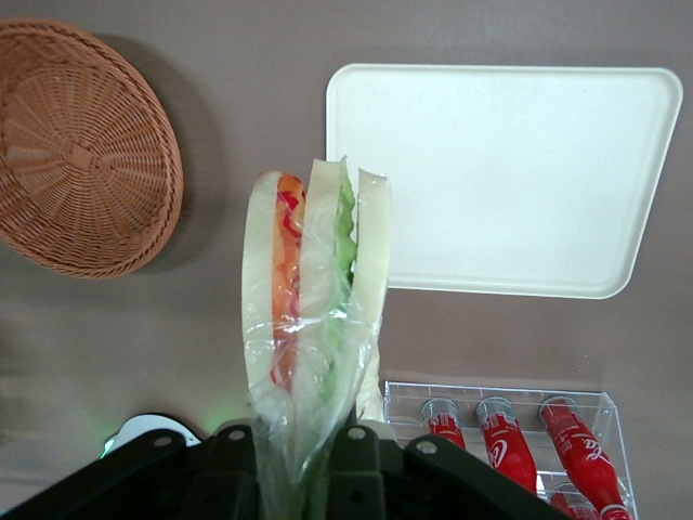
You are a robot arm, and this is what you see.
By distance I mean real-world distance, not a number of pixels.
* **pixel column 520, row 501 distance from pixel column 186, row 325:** 59.5 centimetres
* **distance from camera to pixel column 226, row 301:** 59.5 centimetres
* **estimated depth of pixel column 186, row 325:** 61.6 centimetres
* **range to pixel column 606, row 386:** 58.7 centimetres
